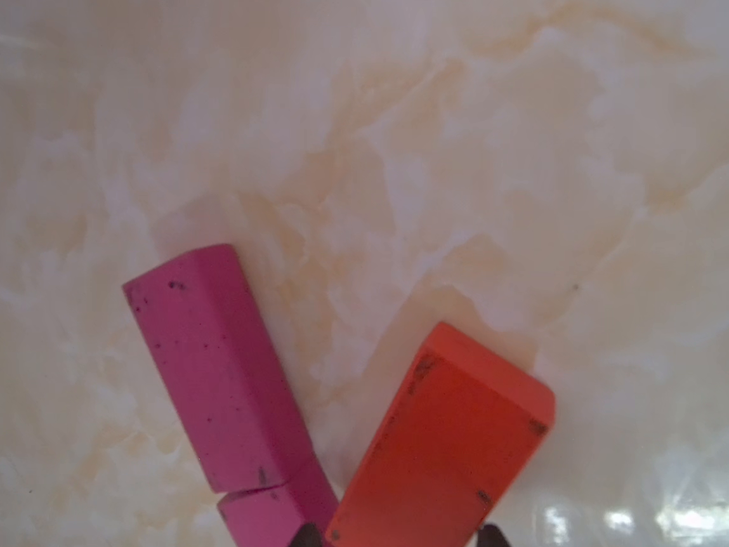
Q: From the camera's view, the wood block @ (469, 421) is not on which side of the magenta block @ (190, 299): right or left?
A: left
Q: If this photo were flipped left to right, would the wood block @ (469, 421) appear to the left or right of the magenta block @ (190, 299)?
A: left
